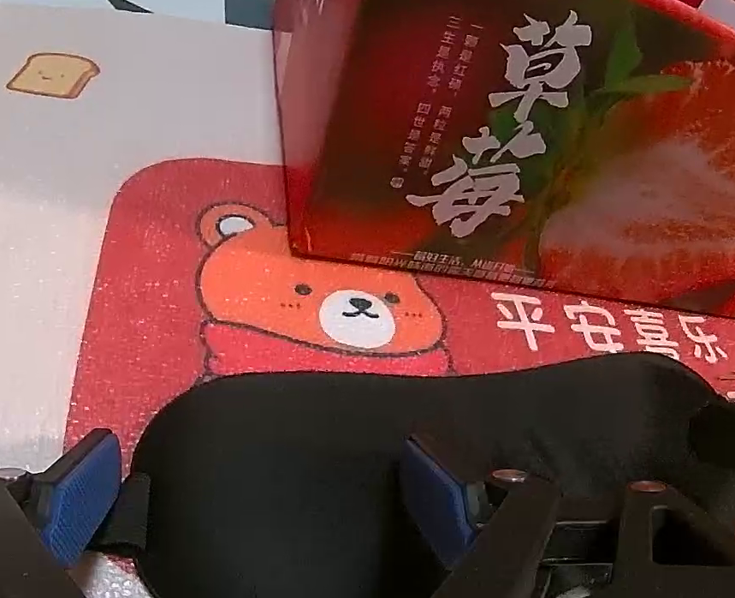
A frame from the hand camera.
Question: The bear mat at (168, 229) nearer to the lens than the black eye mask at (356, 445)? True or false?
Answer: False

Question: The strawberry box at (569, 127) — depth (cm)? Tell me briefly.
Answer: 20.2 cm from the camera.

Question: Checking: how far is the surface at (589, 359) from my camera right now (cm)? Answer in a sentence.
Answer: That's 22.3 cm.

